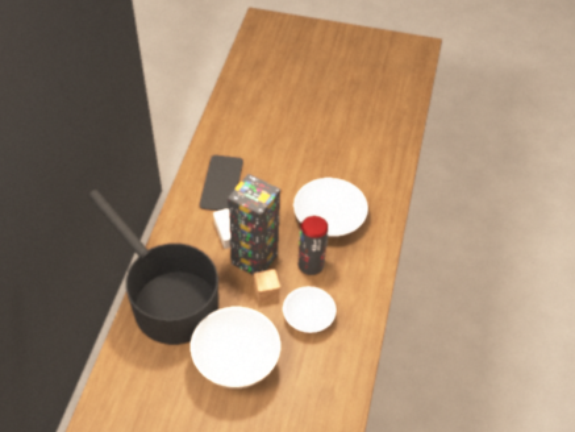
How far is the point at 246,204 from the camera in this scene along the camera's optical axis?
1346 millimetres

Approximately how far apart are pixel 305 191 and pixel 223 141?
249mm

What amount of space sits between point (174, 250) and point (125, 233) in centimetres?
9.7

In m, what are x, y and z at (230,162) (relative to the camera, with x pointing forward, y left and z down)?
(1.674, 0.124, -0.117)

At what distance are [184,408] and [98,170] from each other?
3.177 feet

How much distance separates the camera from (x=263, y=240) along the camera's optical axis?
4.633 feet

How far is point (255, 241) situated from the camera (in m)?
1.407

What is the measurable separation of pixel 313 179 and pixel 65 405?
109.3 centimetres

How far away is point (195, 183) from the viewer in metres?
1.645

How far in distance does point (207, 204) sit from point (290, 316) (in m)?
0.323

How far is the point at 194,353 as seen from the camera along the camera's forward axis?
1328 millimetres

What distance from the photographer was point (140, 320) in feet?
4.501

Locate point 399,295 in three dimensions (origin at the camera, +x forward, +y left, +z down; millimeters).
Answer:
(2501, -366, 261)

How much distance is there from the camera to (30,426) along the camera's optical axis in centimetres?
197.1

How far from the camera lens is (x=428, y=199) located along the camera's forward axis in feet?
9.047

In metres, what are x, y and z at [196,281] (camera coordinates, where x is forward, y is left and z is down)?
(1.485, 0.179, 0.128)

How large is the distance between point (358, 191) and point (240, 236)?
30.4cm

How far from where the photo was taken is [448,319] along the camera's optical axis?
2.452m
